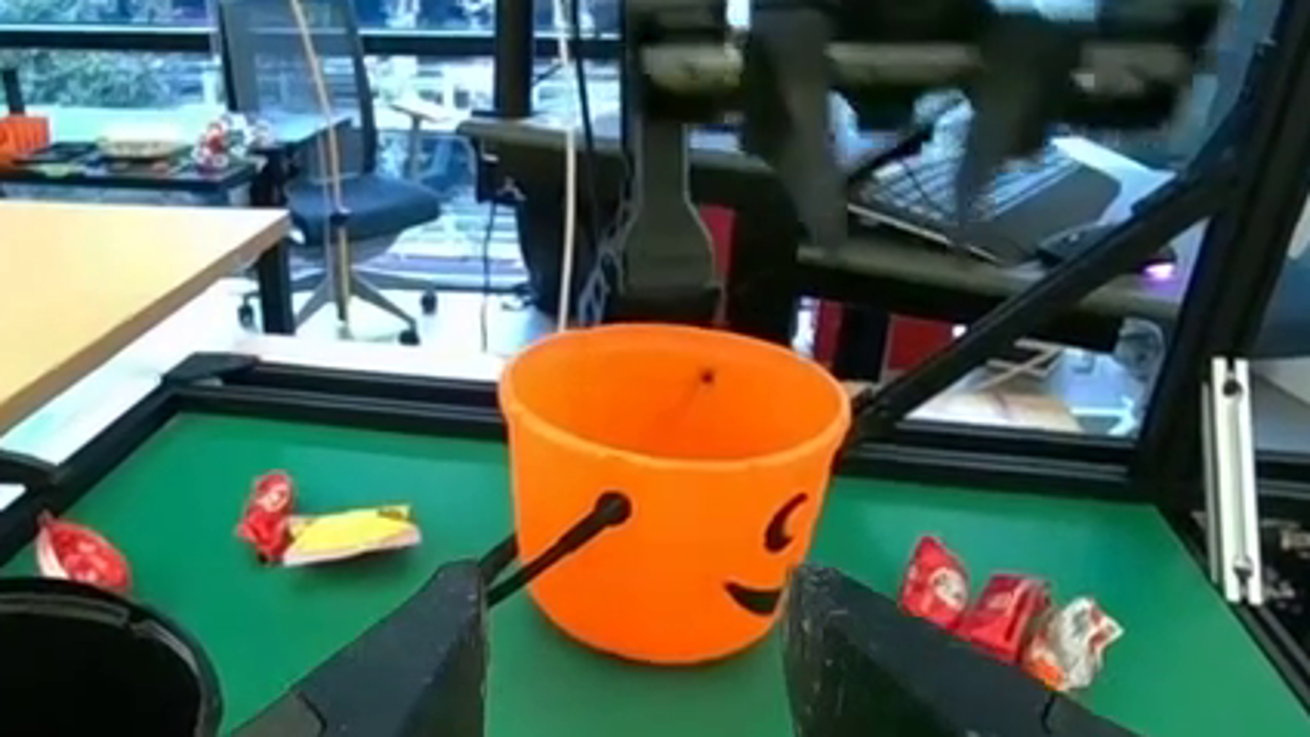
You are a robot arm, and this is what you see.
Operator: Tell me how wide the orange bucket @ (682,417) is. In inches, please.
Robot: 5.9 in
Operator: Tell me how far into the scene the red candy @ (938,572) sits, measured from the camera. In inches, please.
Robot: 22.1 in
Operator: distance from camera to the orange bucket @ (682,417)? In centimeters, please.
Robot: 59.8 cm
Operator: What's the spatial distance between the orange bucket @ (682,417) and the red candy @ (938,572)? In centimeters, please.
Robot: 16.8 cm
